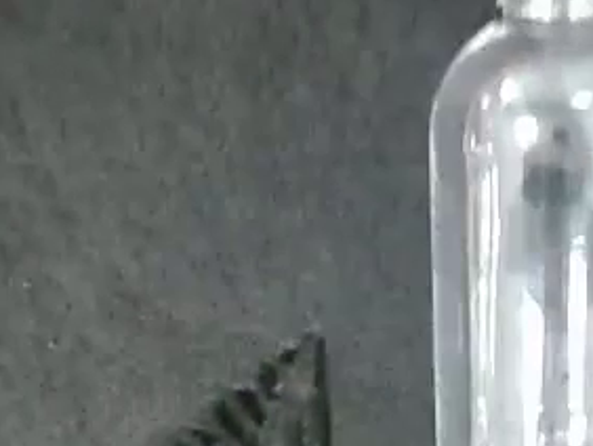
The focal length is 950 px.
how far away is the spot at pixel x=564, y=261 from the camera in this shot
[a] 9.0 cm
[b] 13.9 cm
b
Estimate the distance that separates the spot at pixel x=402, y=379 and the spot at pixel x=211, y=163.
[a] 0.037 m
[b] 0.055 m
b
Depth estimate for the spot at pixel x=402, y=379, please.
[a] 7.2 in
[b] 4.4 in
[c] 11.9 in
a
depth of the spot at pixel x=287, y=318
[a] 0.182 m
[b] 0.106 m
a
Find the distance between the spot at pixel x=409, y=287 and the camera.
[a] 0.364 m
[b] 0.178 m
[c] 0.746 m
b
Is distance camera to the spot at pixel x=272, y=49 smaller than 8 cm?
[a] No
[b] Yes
a
